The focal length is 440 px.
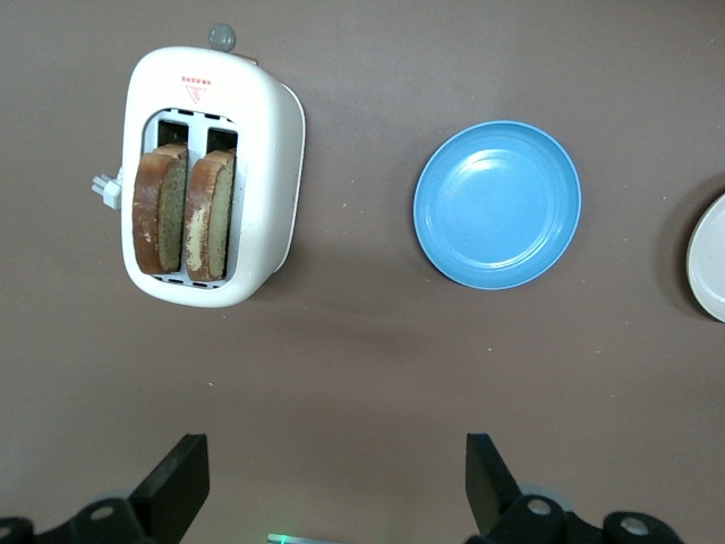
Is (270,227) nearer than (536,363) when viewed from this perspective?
Yes

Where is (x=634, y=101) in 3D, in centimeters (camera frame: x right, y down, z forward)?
(31.4, -20.5, 50.9)

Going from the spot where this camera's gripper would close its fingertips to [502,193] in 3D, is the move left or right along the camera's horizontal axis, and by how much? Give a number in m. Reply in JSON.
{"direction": "right", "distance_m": 0.174}

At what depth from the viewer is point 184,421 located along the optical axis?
2.009 ft

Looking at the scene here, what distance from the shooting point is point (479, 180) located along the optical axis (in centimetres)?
52.4

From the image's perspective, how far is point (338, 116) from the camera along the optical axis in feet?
1.681

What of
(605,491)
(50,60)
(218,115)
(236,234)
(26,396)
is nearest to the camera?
(218,115)

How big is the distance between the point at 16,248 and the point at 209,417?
1.074ft

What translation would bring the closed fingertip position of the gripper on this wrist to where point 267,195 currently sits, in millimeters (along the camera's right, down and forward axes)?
(-76, -133, 221)

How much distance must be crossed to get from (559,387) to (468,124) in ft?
1.220

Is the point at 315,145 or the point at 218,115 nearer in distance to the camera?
the point at 218,115

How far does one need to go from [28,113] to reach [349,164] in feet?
1.245

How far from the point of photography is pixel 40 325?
0.576 meters

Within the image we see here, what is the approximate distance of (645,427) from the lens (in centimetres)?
61.7

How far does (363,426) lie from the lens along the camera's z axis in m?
0.615

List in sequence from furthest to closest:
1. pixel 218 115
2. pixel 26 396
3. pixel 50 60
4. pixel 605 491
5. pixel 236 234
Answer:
pixel 605 491 → pixel 26 396 → pixel 50 60 → pixel 236 234 → pixel 218 115

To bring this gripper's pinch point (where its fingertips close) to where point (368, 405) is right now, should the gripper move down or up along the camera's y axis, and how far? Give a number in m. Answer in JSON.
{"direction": "down", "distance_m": 0.115}

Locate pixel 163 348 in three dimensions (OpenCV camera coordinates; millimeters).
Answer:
(-271, 96, 585)

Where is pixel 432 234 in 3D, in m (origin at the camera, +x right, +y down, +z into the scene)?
(0.080, -0.052, 0.534)

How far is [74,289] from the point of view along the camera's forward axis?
56.4 centimetres

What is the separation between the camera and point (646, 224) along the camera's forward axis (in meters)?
0.546

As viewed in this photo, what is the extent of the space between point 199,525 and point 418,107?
669 mm

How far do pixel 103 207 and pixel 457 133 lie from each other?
44.0cm

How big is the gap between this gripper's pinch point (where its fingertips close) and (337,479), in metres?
0.528

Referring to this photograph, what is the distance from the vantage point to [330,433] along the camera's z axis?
2.025ft

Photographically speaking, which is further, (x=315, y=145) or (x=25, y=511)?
(x=25, y=511)

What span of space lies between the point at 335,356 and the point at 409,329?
105mm
